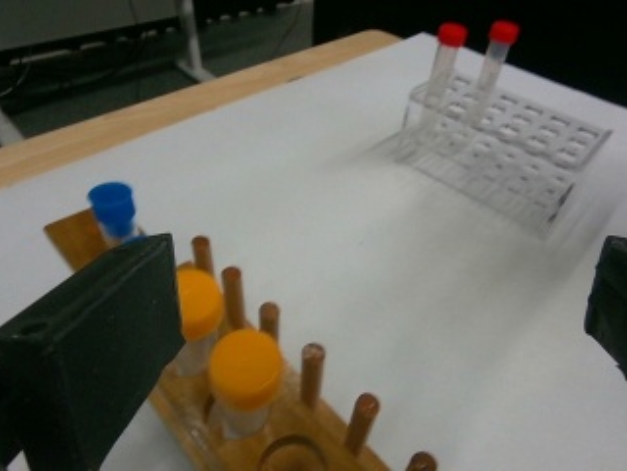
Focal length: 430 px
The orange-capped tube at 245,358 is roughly 0.02 m across.
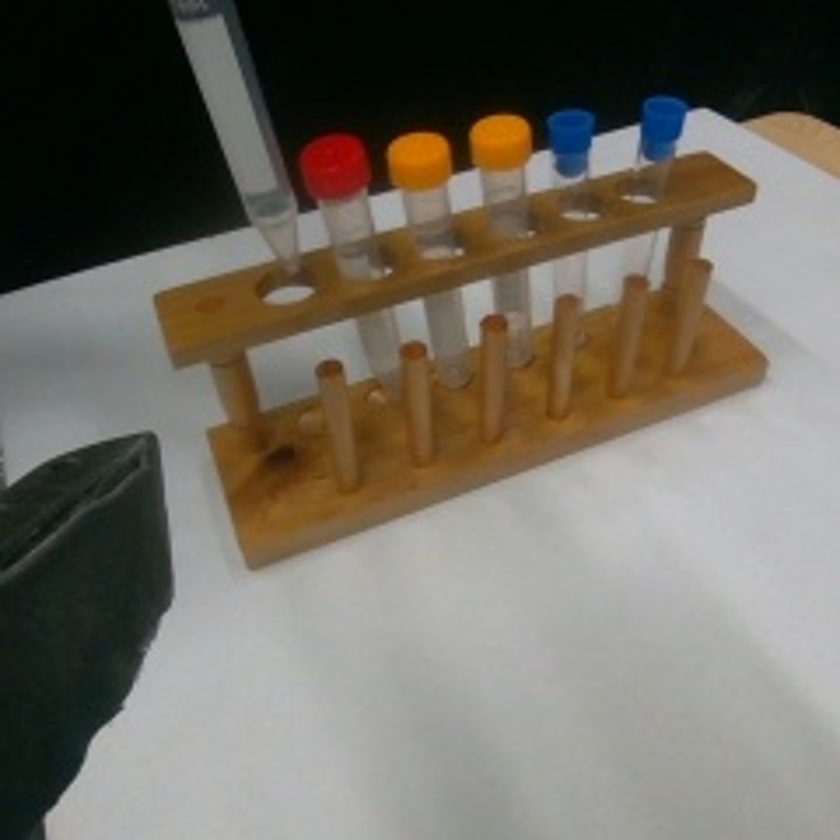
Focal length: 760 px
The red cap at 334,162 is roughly 0.02 m across.
